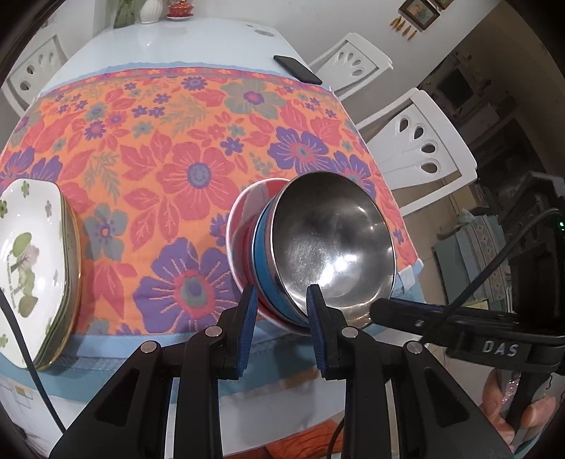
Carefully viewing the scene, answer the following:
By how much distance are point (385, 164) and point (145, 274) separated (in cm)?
68.6

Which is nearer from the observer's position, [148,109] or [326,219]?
[326,219]

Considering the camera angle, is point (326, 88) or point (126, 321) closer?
point (126, 321)

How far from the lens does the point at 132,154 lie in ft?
0.694

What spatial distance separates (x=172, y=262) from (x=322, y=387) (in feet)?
0.702

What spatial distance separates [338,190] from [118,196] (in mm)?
228

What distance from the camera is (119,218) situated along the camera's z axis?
18.2 centimetres

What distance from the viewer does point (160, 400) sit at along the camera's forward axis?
0.049 m

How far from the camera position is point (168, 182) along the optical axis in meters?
0.218

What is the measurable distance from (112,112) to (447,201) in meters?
3.379

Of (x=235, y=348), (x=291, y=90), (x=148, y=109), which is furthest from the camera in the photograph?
(x=291, y=90)

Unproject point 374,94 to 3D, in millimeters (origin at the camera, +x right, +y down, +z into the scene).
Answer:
(655, -980, 1170)

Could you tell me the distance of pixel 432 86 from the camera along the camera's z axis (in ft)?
7.513

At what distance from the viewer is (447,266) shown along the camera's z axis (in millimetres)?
1501

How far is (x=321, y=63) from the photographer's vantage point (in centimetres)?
75.8

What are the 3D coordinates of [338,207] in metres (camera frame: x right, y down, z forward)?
(0.049, -0.024, 0.179)

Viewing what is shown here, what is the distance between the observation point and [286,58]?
1.563 ft

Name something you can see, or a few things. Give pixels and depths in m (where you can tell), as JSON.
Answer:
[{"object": "plates", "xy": [31, 261]}, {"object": "flowery cloth", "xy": [169, 148], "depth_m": 0.234}]
